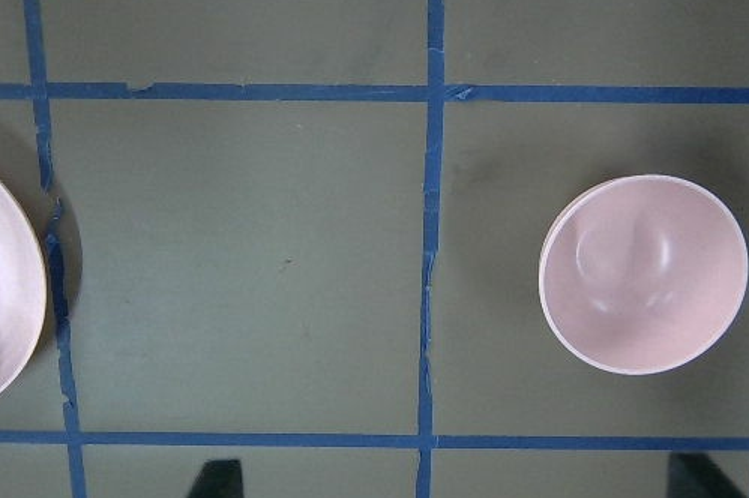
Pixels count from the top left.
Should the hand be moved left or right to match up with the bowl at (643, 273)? right
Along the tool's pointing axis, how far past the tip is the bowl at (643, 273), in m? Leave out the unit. 0.291
